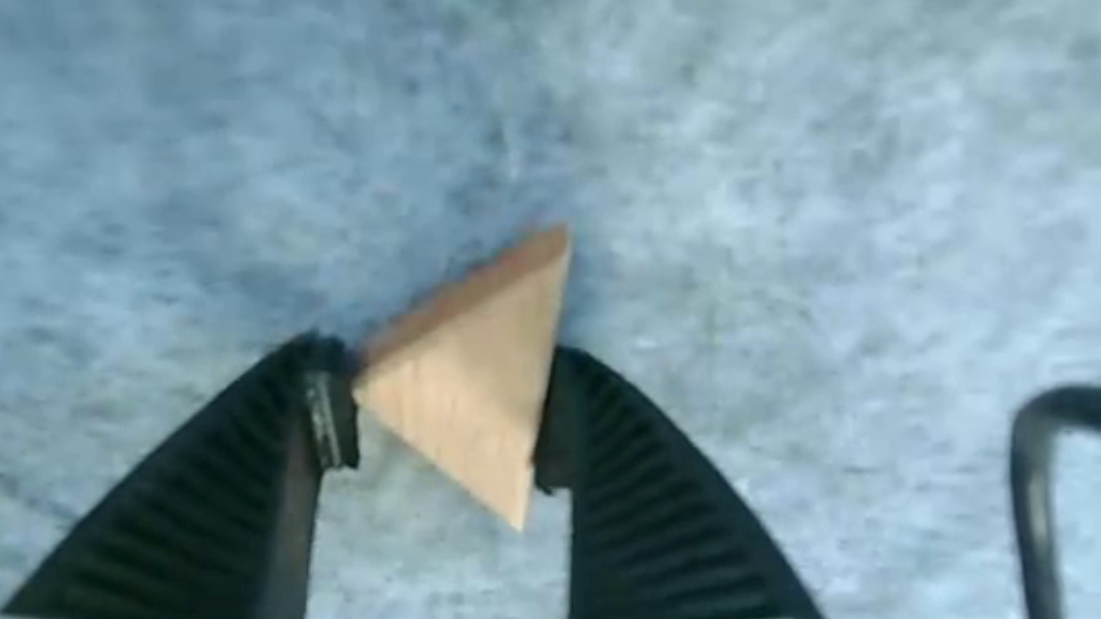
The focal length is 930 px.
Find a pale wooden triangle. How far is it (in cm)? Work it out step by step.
Pixel: (470, 371)
Edge pixels: (364, 348), (548, 378)
Size in pixels = sqrt((548 - 364)^2 + (378 - 348)^2) = 186 px
Physical size ≈ 2.1 cm
Distance = focal length * physical size / size in pixels = 930 * 2.1 / 186 = 10.5 cm
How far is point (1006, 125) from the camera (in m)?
0.09
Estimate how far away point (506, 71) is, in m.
0.09
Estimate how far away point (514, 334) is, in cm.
10.3
